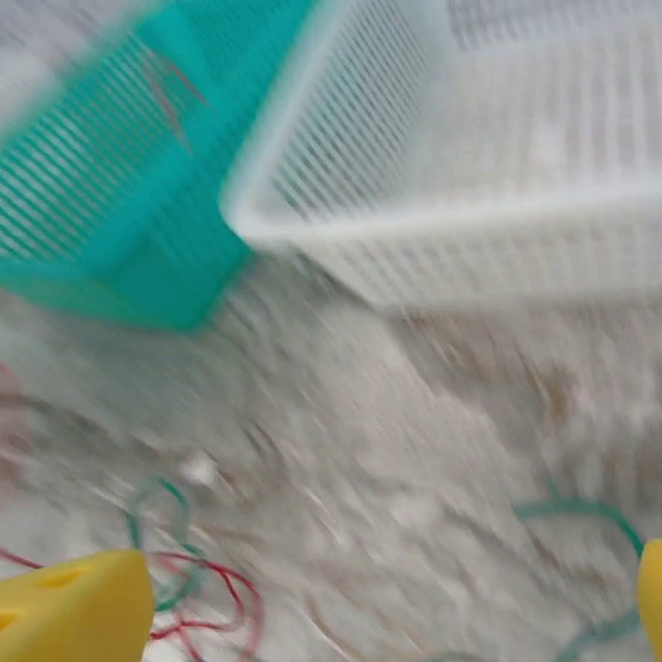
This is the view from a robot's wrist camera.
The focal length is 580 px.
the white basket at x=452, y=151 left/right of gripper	right
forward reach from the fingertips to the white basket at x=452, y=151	36.1 cm
